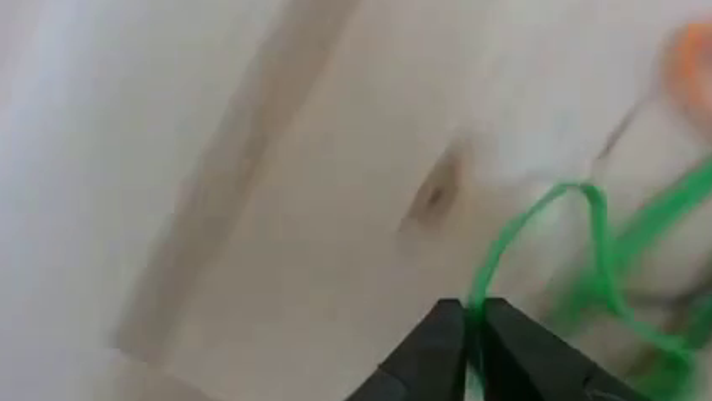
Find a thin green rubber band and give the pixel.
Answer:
(553, 229)

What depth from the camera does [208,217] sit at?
126 millimetres

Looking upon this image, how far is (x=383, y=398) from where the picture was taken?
65 millimetres

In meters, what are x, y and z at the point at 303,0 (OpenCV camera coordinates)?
(-0.011, -0.042, 0.119)

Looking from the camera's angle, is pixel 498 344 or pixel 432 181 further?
pixel 432 181

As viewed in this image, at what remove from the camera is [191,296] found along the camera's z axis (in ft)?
0.422

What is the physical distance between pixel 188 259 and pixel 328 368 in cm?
4.0

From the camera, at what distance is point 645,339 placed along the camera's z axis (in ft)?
0.393

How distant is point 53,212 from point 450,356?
9.8 centimetres

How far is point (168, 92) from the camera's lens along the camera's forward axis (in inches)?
4.87

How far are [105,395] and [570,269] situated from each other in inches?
4.42

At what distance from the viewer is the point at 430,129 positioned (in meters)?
0.119

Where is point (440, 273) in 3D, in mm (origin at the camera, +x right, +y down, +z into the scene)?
(19, 16, 123)

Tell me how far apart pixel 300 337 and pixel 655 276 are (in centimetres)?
8.3

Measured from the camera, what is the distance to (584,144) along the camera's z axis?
0.116m

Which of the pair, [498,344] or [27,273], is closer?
[498,344]

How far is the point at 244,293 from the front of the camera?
0.127 metres
